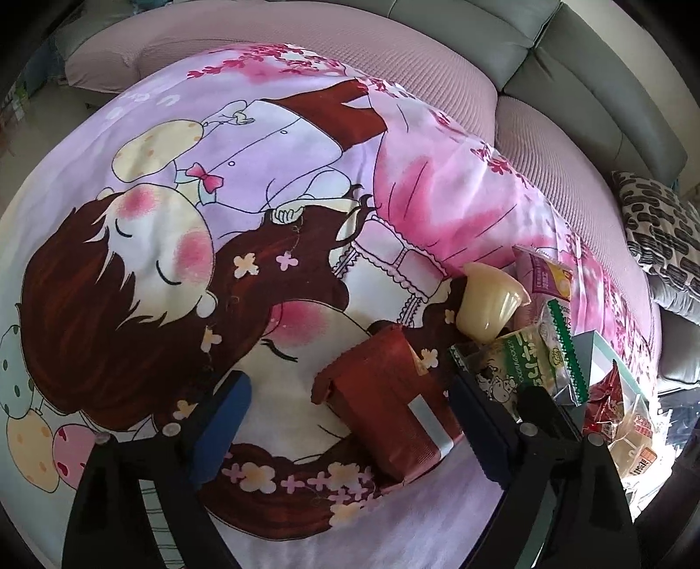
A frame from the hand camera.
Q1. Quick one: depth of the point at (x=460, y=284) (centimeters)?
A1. I'd estimate 16.1 cm.

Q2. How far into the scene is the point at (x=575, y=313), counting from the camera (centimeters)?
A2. Close to 19.1 cm.

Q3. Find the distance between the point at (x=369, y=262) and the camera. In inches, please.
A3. 5.7 in from the camera.

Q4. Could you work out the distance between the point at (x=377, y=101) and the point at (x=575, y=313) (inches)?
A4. My estimate is 10.8 in.

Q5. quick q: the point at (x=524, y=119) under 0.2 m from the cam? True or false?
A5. False.

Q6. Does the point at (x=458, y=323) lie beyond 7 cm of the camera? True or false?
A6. True.

